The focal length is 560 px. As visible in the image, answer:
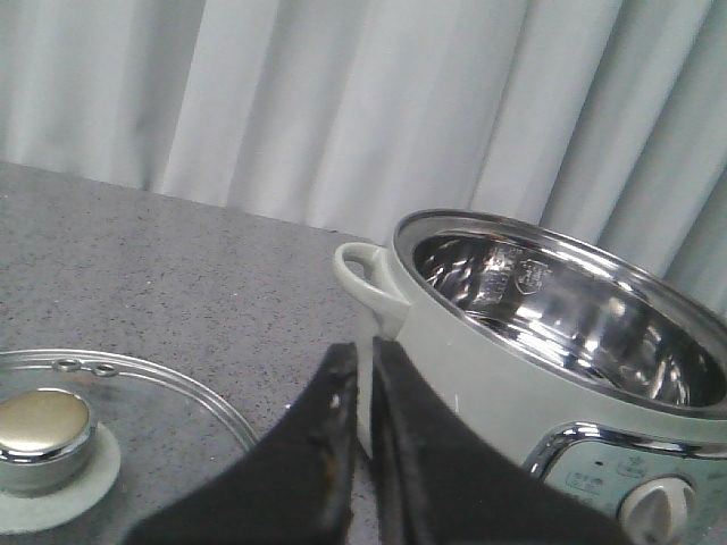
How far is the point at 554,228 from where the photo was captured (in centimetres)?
76.4

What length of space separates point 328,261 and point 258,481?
583mm

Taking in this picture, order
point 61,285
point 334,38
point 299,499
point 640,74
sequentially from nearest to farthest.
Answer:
point 299,499 → point 61,285 → point 334,38 → point 640,74

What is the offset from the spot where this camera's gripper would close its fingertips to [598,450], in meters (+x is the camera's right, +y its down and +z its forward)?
(0.111, 0.062, 0.151)

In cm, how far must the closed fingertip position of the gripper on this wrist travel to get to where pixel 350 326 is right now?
41.7

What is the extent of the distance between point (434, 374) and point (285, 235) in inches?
16.04

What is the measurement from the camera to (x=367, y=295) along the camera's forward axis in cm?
31.7

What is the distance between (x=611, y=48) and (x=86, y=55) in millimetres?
590

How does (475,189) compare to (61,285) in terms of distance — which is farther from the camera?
(475,189)

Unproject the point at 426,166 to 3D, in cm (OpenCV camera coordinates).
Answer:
(7.4, -9.9, 66.4)

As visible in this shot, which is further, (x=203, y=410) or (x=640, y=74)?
(x=640, y=74)

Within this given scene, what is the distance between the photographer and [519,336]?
0.469 meters

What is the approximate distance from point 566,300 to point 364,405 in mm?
392

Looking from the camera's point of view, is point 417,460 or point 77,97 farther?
point 77,97

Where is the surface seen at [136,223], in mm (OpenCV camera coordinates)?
(-238, -28, 588)

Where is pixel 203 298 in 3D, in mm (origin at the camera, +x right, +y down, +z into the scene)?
(-143, 43, 498)

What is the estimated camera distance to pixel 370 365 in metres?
0.104

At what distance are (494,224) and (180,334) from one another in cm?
27.0

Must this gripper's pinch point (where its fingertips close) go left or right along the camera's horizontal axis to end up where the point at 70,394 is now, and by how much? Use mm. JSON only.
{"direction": "left", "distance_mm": 139}

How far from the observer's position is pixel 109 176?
0.649 meters

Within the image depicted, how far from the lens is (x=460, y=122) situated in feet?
2.122

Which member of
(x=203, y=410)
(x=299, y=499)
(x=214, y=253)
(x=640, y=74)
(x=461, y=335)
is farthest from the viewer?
(x=640, y=74)

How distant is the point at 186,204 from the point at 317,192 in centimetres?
15.7

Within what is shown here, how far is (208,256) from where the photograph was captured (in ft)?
1.875

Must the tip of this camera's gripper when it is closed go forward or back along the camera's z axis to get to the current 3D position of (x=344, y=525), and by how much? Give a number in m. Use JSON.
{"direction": "back", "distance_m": 0.058}

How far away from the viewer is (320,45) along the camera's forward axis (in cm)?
62.9

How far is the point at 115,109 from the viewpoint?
0.613 meters
